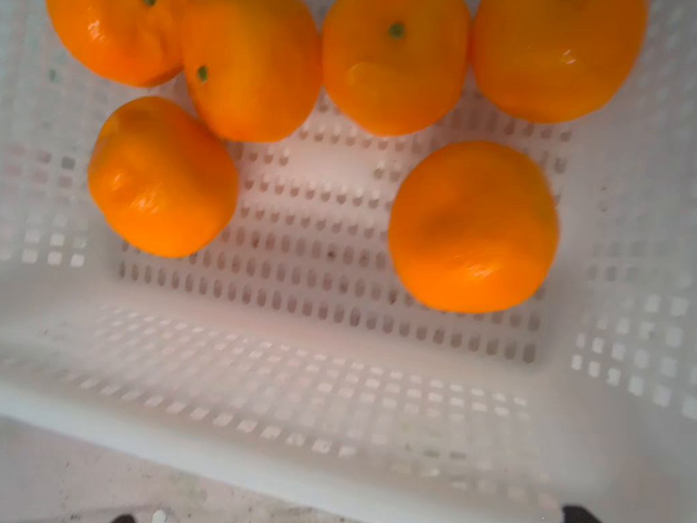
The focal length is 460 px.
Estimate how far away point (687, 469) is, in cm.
15.3
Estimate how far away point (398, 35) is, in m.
0.199
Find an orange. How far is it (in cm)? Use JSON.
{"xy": [565, 1], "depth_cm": 18.5}
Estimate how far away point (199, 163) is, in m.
0.226
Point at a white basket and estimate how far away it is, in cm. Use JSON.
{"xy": [258, 363], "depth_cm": 23.9}
